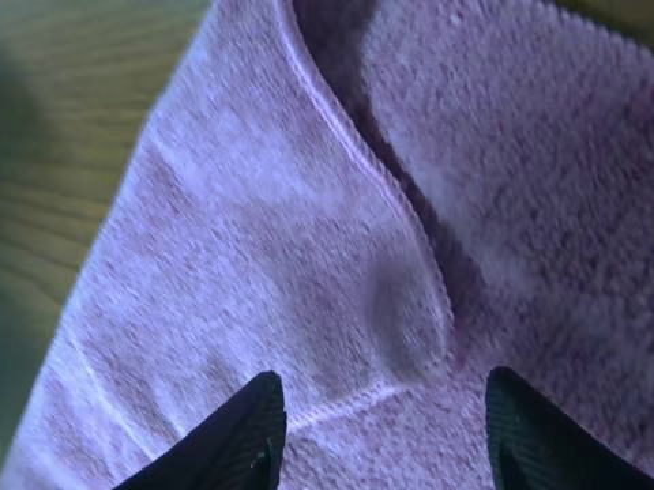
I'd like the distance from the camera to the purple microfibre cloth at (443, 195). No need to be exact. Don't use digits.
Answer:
Eleven centimetres
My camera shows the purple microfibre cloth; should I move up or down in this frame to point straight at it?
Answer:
Up
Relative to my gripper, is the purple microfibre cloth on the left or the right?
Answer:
Right
